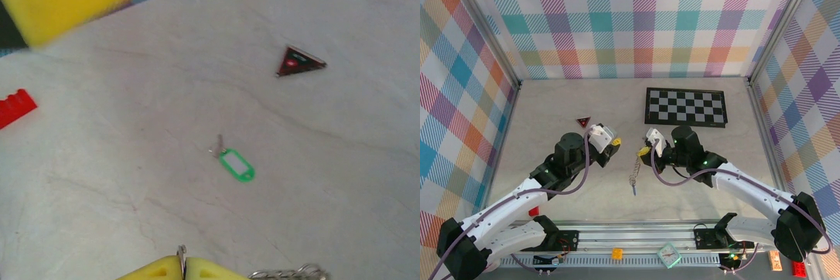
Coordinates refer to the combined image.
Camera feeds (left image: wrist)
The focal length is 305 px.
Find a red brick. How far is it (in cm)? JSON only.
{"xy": [12, 108], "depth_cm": 43.4}
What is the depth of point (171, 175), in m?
0.347
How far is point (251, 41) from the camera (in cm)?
47.5
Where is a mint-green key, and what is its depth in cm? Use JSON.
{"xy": [235, 164], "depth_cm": 33.9}
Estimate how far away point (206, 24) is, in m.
0.522
